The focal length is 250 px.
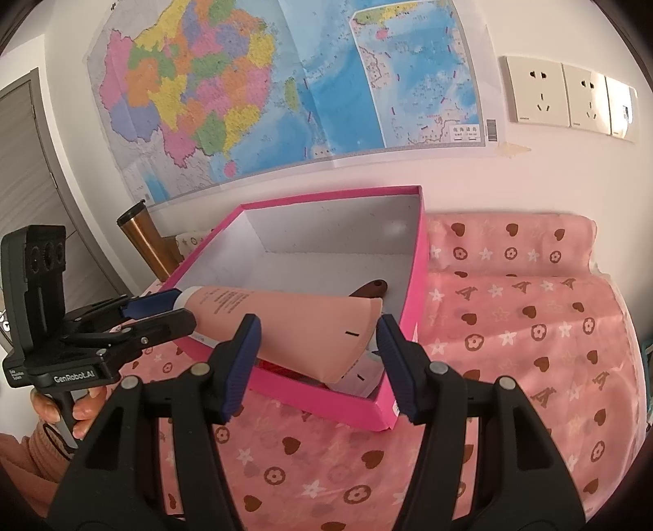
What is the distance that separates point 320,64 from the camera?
9.83 inches

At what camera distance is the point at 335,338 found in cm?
11.3

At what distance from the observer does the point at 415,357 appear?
0.271 feet

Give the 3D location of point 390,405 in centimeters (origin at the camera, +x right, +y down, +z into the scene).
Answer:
(5.0, 10.2, 14.5)

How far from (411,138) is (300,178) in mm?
179

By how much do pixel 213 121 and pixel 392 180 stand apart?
313 mm

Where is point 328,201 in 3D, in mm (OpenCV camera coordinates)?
(16, -74, 334)

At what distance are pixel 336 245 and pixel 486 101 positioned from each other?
297mm

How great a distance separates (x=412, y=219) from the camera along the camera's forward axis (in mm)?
298

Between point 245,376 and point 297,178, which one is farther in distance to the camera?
point 297,178

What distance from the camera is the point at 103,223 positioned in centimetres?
96.0

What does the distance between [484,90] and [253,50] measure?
12.15 inches

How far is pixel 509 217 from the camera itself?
0.831 ft

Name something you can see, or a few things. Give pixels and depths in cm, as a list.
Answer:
- pink patterned cloth (510, 327): 19.8 cm
- map (286, 82): 28.0 cm

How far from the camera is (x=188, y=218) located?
569 mm

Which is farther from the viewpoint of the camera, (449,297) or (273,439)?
(449,297)

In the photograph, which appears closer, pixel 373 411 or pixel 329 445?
pixel 373 411

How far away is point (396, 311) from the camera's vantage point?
27.3 cm
